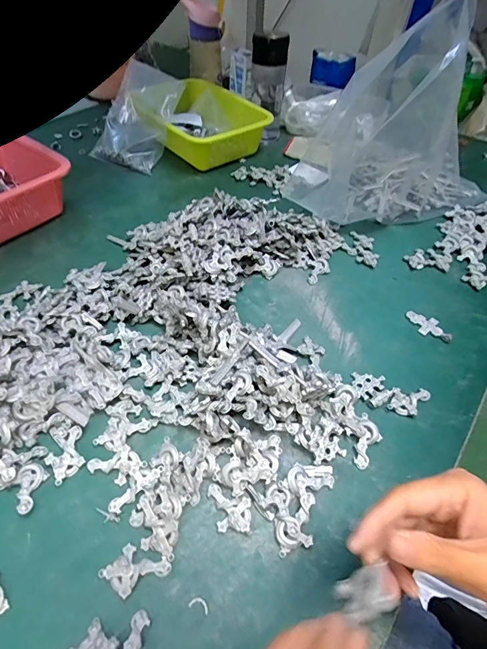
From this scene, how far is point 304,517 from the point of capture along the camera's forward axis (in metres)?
0.313

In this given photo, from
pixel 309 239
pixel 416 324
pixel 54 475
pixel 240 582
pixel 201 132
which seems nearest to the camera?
pixel 240 582

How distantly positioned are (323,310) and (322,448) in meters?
0.193

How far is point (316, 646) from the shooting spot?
0.532ft

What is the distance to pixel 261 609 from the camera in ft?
0.917

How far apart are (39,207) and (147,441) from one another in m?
0.426

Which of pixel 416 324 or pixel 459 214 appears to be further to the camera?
pixel 459 214

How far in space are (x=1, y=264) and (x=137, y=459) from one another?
365 millimetres

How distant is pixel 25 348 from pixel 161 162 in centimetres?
47.6

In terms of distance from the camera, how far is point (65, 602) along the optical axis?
28.0 centimetres

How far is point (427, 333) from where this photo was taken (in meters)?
0.461

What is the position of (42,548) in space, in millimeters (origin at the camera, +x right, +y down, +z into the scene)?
(-161, 179, 303)

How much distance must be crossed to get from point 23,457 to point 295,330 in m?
0.308

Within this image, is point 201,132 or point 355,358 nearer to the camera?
point 355,358

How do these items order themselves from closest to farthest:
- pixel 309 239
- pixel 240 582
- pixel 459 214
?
pixel 240 582, pixel 309 239, pixel 459 214

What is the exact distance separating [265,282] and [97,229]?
0.924ft

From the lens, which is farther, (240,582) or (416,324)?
(416,324)

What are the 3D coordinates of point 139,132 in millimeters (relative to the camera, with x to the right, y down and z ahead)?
(-200, -368, 728)

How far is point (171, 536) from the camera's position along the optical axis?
12.03 inches

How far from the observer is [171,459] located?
340 mm

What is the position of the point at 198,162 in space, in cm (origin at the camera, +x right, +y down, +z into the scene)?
(-8.4, -30.3, 70.7)

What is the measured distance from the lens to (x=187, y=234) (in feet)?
1.566

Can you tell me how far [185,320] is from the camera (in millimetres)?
421
